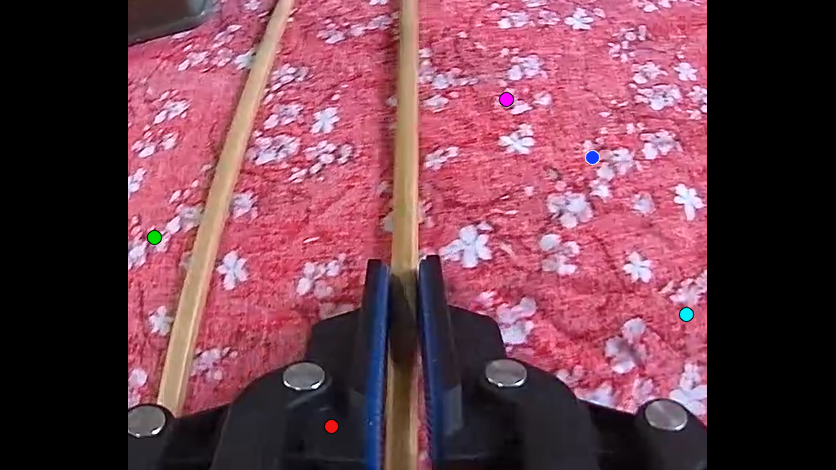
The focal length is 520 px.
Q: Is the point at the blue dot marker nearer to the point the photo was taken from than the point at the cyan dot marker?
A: No
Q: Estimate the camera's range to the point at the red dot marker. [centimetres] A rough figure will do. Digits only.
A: 7
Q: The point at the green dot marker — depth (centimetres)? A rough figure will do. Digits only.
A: 15
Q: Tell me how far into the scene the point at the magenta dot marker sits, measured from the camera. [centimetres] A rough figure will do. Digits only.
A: 17
